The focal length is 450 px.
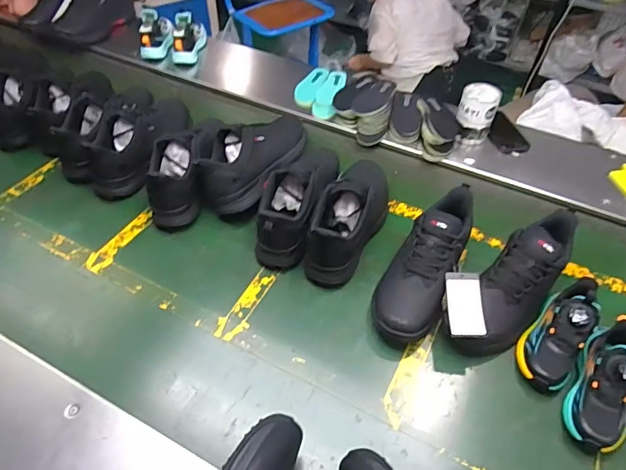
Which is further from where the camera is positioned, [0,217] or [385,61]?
[385,61]

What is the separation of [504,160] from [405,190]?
0.277 m

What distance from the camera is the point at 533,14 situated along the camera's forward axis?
2436mm

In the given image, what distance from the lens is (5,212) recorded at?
954 mm

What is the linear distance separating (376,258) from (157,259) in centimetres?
42.8

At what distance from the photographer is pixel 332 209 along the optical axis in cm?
84.7

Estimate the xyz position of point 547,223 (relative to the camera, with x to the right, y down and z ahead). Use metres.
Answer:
(0.427, -0.022, 0.820)

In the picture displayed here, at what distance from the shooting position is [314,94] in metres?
1.218

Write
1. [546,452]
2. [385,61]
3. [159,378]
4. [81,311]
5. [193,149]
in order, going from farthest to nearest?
[385,61], [193,149], [81,311], [159,378], [546,452]

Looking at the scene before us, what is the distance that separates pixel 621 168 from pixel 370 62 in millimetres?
1297

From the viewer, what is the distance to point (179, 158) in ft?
3.008

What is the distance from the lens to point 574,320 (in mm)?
692

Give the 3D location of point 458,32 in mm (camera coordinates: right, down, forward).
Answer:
(671, -934, 2079)

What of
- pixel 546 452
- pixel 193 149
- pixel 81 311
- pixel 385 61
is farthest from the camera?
pixel 385 61

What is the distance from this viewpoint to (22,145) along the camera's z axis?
1062mm

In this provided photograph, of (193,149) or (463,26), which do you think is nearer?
(193,149)

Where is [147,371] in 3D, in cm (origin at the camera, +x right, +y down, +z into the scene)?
(-26.8, 22.0, 72.9)

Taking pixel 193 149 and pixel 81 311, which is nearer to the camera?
pixel 81 311

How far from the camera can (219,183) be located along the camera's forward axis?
0.878 m

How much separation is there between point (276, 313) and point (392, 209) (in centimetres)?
35.8

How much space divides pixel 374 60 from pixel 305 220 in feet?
4.662

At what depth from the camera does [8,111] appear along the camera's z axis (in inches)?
42.30

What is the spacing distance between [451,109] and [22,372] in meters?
1.031
